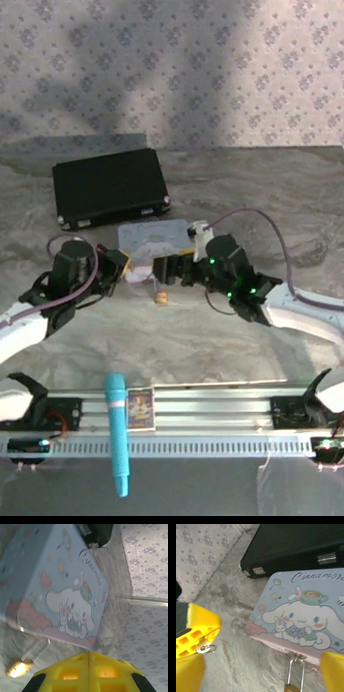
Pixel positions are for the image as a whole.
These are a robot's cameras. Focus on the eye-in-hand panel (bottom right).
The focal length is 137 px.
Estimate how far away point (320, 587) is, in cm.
18.9
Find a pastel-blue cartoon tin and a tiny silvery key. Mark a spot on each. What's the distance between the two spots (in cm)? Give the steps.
Pastel-blue cartoon tin: pixel (306, 615), depth ≈ 17.9 cm
Tiny silvery key: pixel (206, 648), depth ≈ 15.9 cm
Difference in the image plane ≈ 12.9 cm
Depth difference = 17.9 − 15.9 = 2.0 cm
Straight-line distance = √(difference in the image plane² + depth difference²) = √(12.9² + 2.0²) = 13.1 cm
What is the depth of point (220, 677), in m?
0.300
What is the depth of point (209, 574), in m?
0.658
